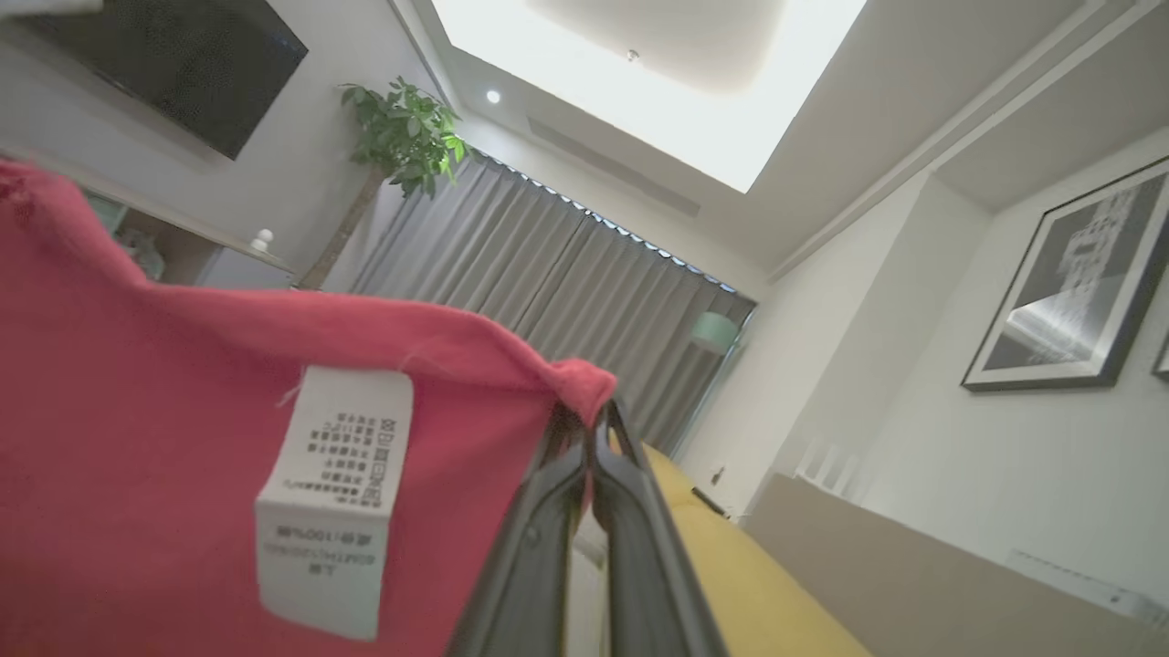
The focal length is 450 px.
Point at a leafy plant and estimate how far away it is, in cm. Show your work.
Position in the image: (412, 144)
Edges: (375, 166), (426, 93)
Apparent span = √((426 − 375)² + (166 − 93)²) = 89 px
Real span ≈ 59.4 cm
Distance from the camera = focal length × real span / apparent span = 450 × 59.4 / 89 = 300.3 cm
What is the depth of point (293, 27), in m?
2.271
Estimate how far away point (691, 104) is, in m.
2.550
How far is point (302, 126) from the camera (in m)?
2.604
